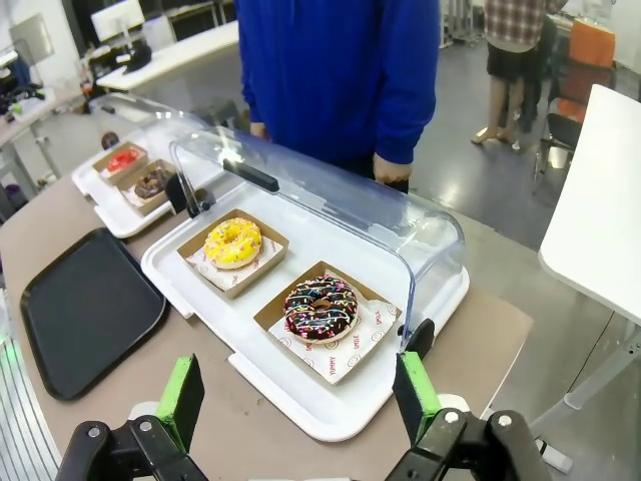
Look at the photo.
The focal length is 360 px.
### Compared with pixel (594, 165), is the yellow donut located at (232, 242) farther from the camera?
no

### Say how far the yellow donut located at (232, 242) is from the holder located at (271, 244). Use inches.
2.5 inches

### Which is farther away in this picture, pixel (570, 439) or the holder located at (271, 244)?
pixel (570, 439)

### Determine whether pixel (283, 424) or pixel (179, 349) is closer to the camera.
pixel (283, 424)

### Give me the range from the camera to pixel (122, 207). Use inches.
28.3 inches

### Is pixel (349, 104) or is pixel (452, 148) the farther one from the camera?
pixel (452, 148)

